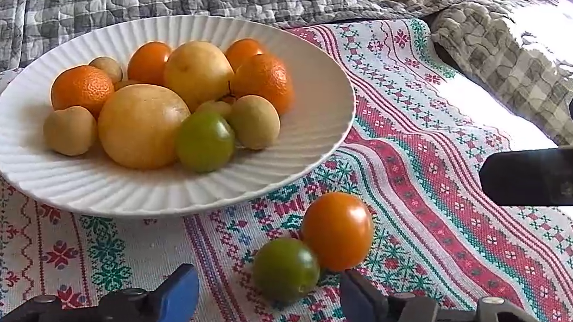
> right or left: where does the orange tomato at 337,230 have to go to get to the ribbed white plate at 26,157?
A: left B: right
A
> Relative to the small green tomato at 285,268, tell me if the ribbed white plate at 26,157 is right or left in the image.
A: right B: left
B
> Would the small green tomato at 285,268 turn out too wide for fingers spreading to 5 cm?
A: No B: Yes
A
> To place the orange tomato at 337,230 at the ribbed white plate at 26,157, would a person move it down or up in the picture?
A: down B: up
B
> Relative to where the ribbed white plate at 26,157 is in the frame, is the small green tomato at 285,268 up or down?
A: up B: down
B
